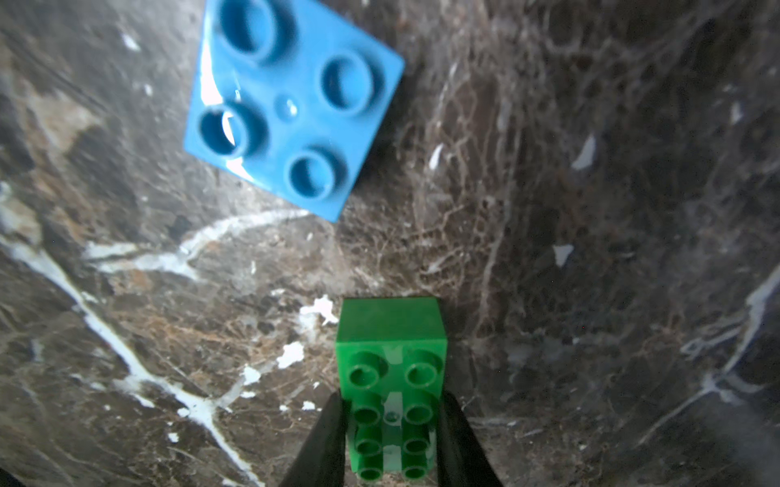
relative position of the green brick at <391, 339> wrt fingertips in gripper coords
Give it in centimetres. A rough figure will do.
=> 0 cm to the right, then 3 cm up, then 0 cm back
How far above or below the gripper's pointing line is the small blue studded brick at <296, 78> in the wrist camera image in centimetres? A rough figure will do.
=> 9 cm up
